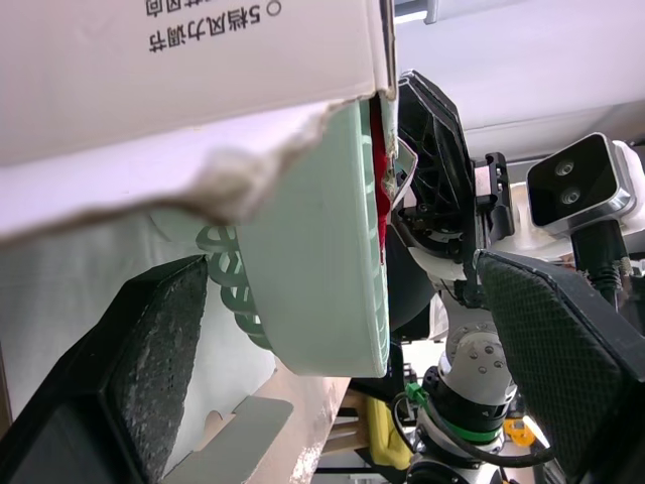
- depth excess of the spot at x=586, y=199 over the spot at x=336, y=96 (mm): 118
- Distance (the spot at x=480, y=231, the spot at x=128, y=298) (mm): 161
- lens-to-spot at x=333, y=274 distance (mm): 84
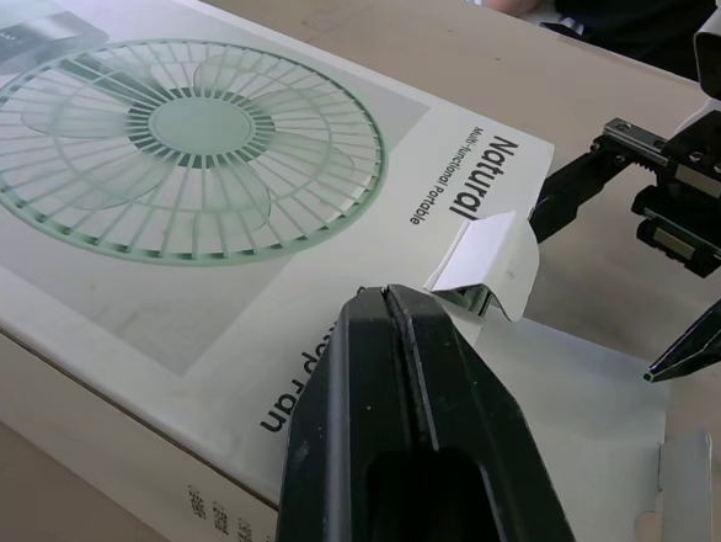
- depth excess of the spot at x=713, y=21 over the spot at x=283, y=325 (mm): 71
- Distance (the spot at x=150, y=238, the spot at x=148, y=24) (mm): 112
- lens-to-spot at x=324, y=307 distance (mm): 104
